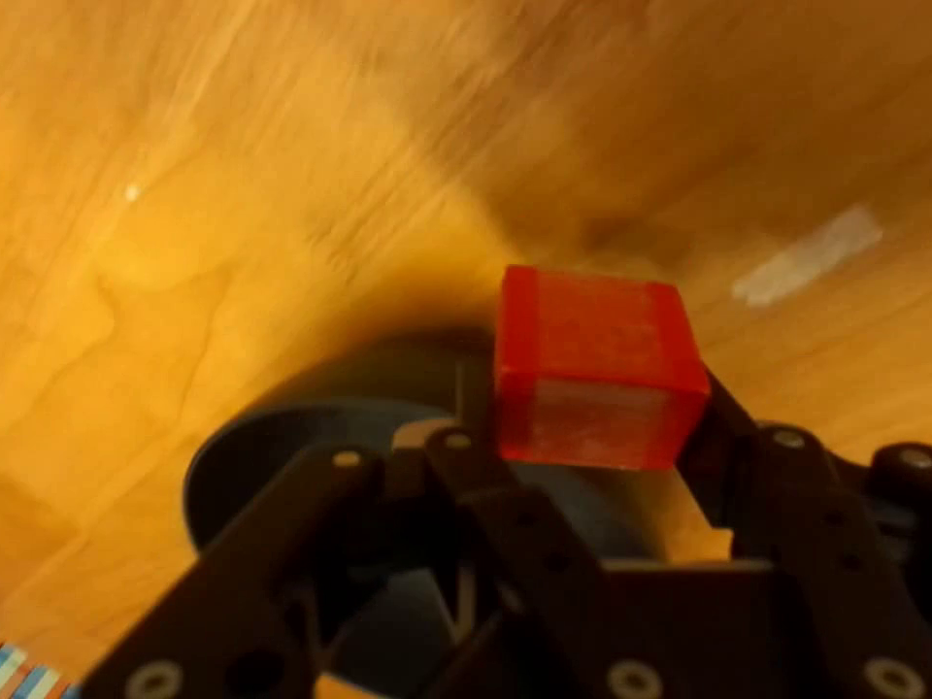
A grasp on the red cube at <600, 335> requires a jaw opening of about 4.4cm.
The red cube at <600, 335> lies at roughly 15.7cm from the camera.
